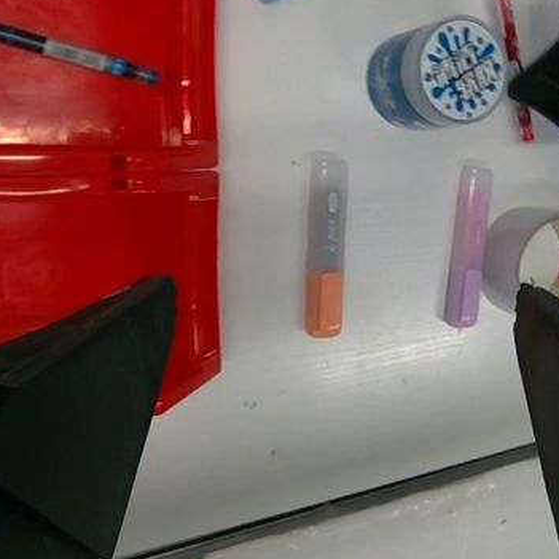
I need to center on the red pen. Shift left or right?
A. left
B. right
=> B.
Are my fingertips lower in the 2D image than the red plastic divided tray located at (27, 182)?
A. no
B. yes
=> B.
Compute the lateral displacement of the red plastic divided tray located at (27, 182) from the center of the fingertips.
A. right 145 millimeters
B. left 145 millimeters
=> B.
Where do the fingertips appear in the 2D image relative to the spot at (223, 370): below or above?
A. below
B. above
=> B.
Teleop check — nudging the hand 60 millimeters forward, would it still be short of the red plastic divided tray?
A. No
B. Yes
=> B.
